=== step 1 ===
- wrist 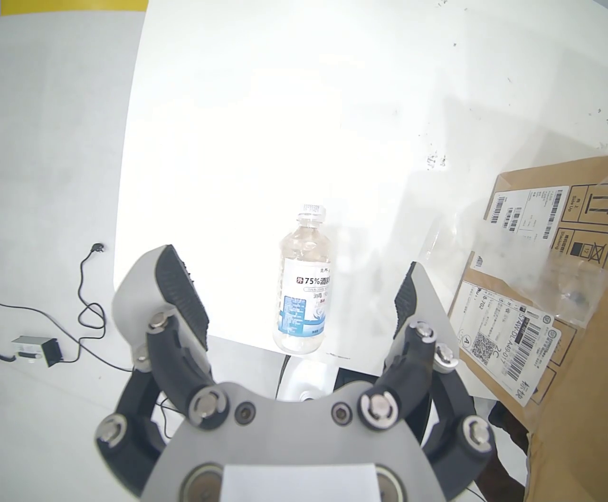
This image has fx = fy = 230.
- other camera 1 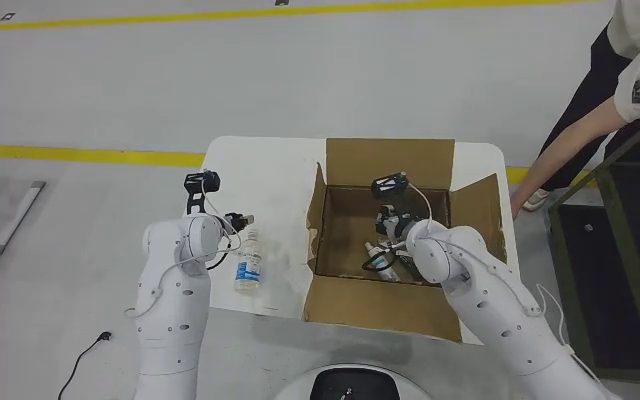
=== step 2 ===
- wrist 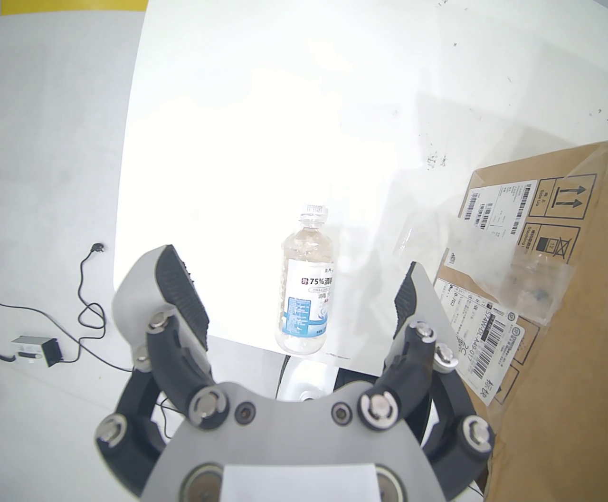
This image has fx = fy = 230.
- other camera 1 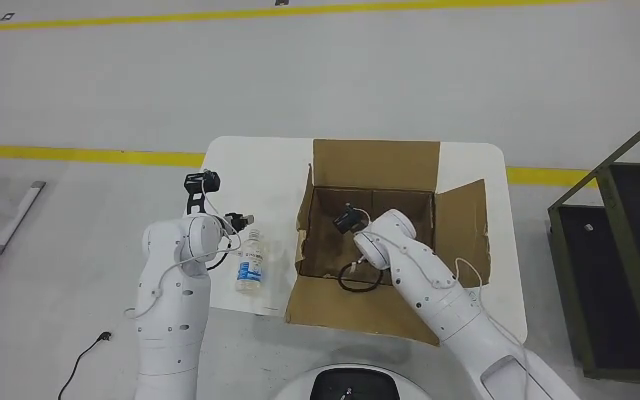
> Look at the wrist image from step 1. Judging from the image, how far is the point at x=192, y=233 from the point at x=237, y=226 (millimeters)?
68 mm
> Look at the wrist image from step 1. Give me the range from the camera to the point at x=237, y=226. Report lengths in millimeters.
315 mm
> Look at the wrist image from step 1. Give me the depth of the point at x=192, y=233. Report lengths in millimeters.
322 mm
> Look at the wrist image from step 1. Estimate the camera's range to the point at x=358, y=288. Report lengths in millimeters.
318 mm
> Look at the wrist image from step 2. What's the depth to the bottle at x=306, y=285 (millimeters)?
256 mm
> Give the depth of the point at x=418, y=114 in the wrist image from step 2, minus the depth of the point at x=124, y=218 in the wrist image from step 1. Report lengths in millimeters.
-55 mm
